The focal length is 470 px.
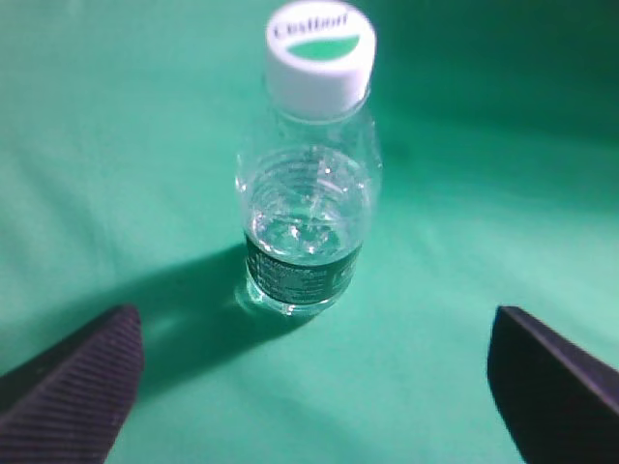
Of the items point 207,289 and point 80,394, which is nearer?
point 80,394

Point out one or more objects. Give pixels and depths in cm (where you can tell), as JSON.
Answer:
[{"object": "water bottle", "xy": [308, 193]}, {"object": "green cloth", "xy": [117, 145], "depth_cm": 33.5}]

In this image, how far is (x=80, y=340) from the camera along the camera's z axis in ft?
0.32

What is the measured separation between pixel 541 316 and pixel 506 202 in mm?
79

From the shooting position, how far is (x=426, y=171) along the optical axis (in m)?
0.33

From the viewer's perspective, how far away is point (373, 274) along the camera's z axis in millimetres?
294

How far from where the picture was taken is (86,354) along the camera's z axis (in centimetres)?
9.3

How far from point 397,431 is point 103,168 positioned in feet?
0.81

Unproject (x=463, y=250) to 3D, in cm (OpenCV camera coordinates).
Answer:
(9.7, 2.1, 30.4)

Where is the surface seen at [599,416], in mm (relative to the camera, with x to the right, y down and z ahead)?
(47, 33, 79)

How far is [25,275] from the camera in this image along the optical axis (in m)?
0.29

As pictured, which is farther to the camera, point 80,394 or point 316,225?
point 316,225

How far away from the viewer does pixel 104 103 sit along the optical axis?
0.35m

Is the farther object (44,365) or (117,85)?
(117,85)

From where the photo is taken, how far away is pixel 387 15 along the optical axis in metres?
0.41

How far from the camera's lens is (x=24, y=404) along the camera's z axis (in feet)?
0.25

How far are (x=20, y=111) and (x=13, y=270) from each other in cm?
12.6

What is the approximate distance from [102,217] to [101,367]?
0.754ft
